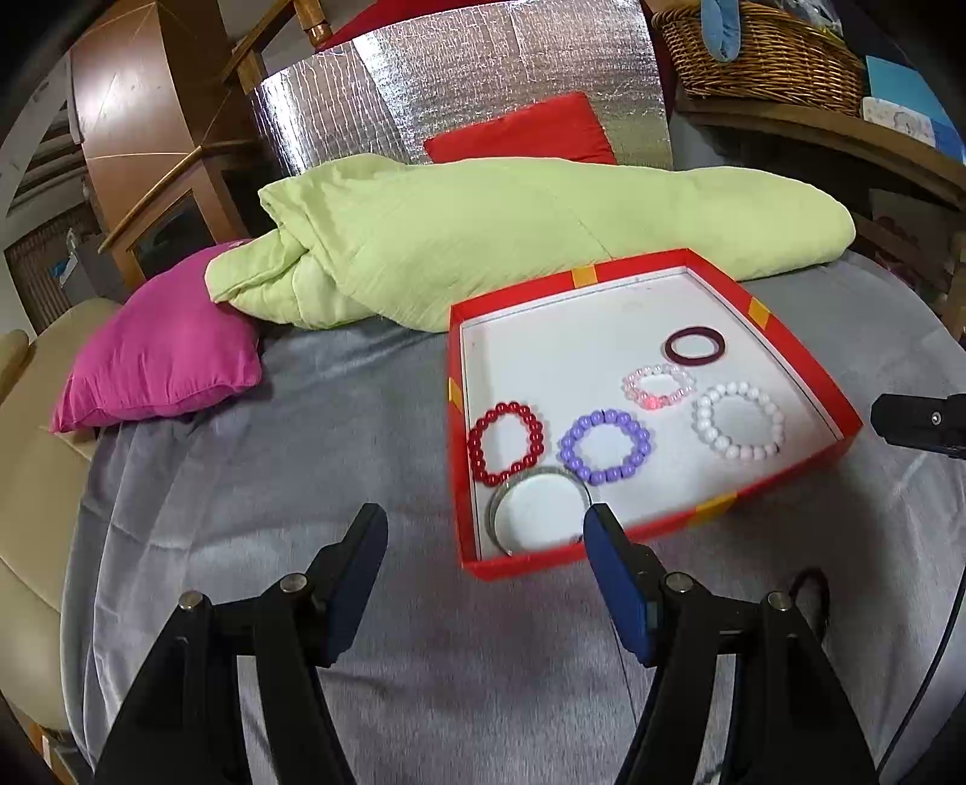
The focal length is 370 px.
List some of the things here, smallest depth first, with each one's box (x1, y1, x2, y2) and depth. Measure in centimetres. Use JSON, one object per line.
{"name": "white bead bracelet", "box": [694, 382, 785, 460], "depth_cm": 20.3}
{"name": "purple bead bracelet", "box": [557, 409, 652, 485], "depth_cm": 21.9}
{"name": "pink bead bracelet", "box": [622, 364, 696, 411], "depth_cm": 24.3}
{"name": "dark red bangle", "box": [467, 401, 545, 487], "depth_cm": 25.2}
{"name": "red and white box", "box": [447, 250, 862, 580], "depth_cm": 31.2}
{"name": "light green blanket", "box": [206, 154, 854, 332], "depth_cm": 32.6}
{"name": "red cushion", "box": [424, 92, 617, 164], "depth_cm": 64.2}

